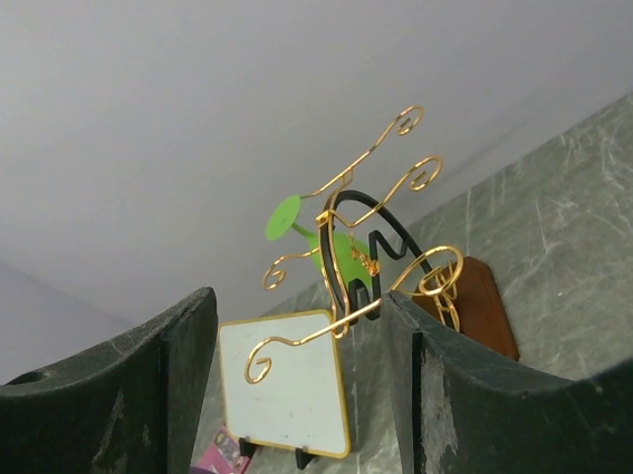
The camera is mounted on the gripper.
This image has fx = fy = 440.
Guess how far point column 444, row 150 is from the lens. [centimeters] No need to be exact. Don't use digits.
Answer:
seventy-two centimetres
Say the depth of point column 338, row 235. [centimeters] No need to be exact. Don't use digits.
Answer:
sixty-five centimetres
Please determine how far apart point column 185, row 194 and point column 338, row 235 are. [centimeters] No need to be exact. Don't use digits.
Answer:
thirty-two centimetres
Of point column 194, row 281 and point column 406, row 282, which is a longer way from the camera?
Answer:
point column 194, row 281
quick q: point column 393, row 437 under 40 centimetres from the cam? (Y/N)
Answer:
N
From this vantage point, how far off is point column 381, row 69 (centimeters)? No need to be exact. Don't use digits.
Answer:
sixty-three centimetres
